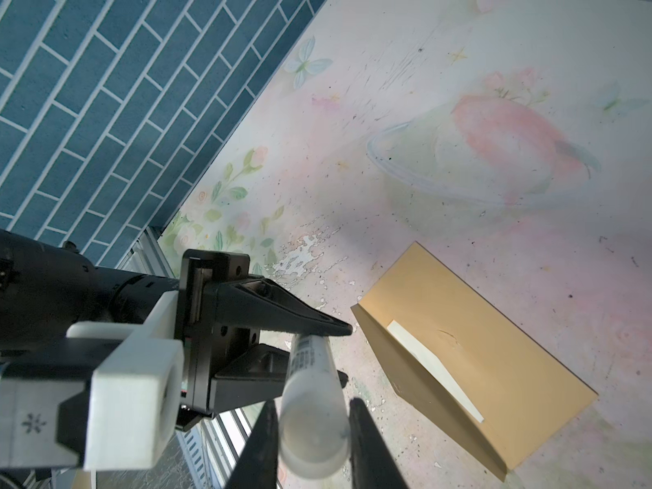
the depth at the spot at pixel column 411, row 62 (cm)? Answer: 46.4
Please tell me the depth of the spot at pixel column 140, row 81 as seen from the camera. Measure in cm. Answer: 50.3
Between the spot at pixel column 411, row 62 and the spot at pixel column 496, row 428, how far is it (cm)? Answer: 48.6
How far into the scene is the spot at pixel column 408, row 469, counting from the camera (cm)? Answer: 31.0
Distance between the spot at pixel column 163, row 377 and the spot at pixel column 502, row 373 please
Measure in cm. Answer: 33.6
how much further back is the spot at pixel column 39, row 109 compared to the spot at pixel column 163, row 377
Measure in cm. Answer: 35.1
Length of the straight line joining the spot at pixel column 39, row 109 and the spot at pixel column 408, row 469 (cm)? Answer: 73.0
What's the camera's distance to the spot at pixel column 496, row 428 (cm)? Answer: 29.0
